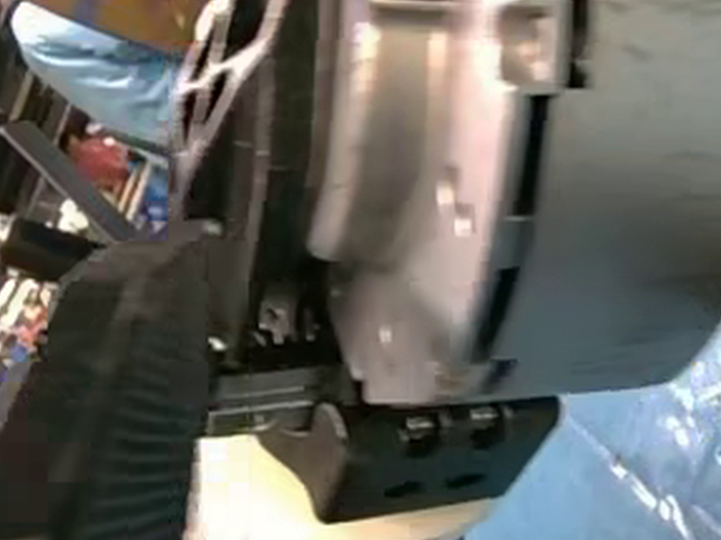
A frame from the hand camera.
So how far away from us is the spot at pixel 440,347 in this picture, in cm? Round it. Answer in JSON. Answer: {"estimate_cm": 10}
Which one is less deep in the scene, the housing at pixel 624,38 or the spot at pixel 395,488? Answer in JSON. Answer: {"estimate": "housing at pixel 624,38"}
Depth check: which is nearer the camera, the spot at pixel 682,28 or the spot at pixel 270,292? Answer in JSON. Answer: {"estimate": "spot at pixel 682,28"}
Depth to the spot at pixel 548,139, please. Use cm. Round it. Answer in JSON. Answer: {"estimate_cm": 8}
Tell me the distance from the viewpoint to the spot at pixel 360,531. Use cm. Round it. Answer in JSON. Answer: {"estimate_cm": 16}
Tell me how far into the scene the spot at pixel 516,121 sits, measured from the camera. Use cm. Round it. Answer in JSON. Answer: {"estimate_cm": 8}
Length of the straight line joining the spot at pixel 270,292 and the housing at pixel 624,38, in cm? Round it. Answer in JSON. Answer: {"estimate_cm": 6}
